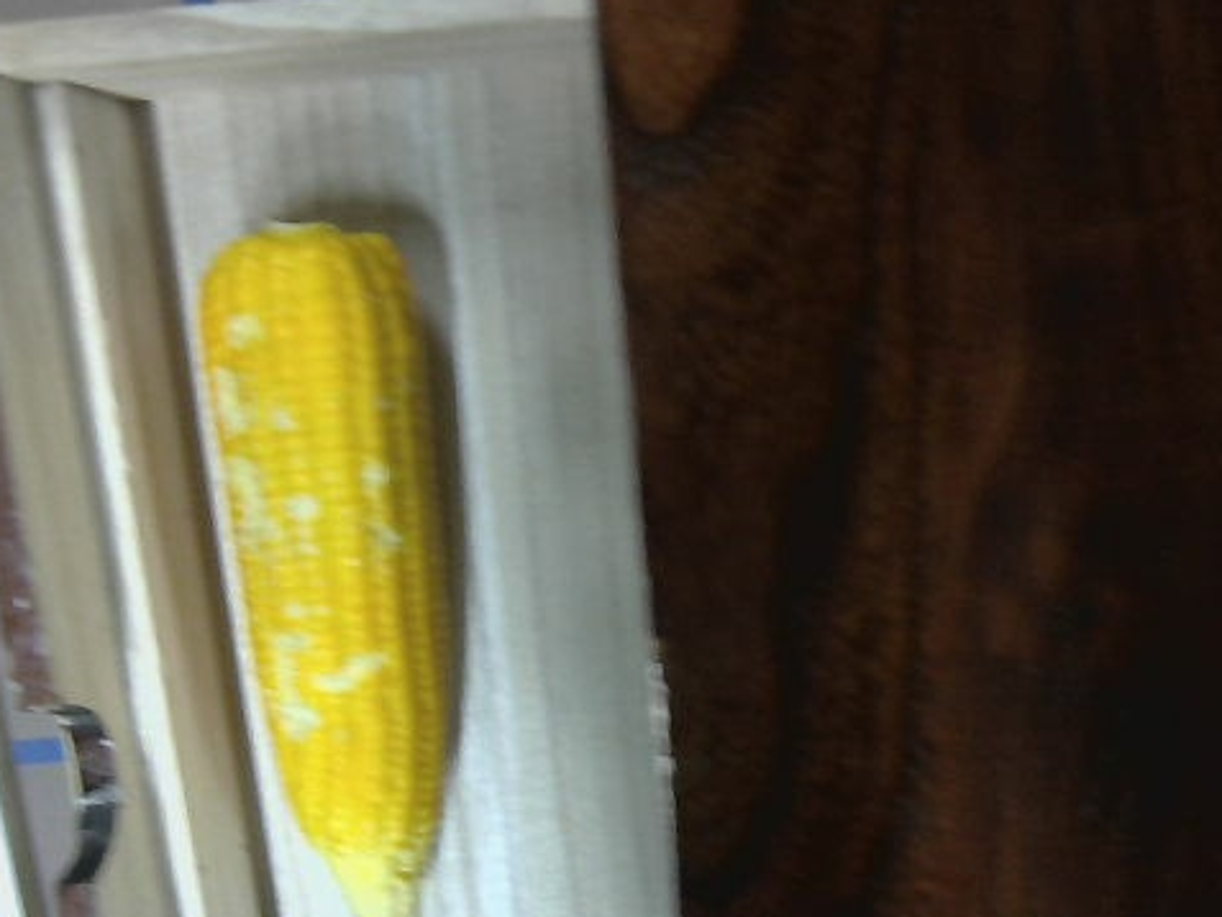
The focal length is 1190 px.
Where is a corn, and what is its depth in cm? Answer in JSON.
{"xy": [311, 347], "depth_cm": 25.1}
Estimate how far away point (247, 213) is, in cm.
29.5
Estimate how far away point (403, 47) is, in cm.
25.4
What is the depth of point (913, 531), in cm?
23.3
